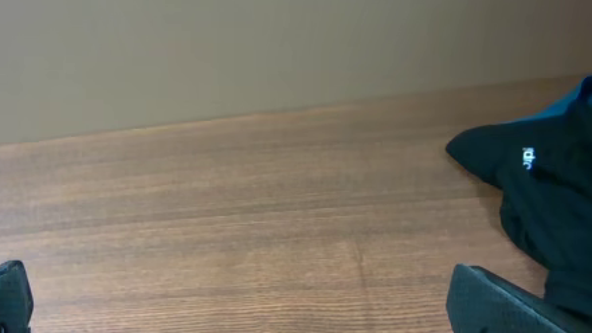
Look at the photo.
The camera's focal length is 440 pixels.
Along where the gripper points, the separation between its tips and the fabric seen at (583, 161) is 242 mm.
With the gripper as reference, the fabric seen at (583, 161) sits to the right.
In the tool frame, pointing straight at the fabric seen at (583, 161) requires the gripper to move down.
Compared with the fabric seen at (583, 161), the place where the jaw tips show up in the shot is lower.
